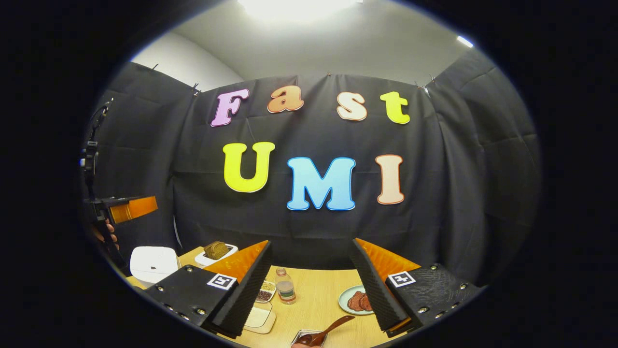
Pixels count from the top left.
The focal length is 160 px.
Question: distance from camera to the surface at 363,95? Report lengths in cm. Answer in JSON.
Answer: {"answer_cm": 89.1}

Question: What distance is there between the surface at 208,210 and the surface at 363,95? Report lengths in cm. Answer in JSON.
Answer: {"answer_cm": 132.6}

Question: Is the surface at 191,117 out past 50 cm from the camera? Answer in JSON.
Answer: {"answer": true}

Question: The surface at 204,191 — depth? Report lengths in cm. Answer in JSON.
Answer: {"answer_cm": 82.3}

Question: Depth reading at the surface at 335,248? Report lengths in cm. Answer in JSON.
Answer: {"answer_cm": 76.7}

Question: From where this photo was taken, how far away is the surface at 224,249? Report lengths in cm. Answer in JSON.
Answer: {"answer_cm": 53.2}

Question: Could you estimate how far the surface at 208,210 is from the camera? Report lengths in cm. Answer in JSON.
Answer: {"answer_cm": 81.7}

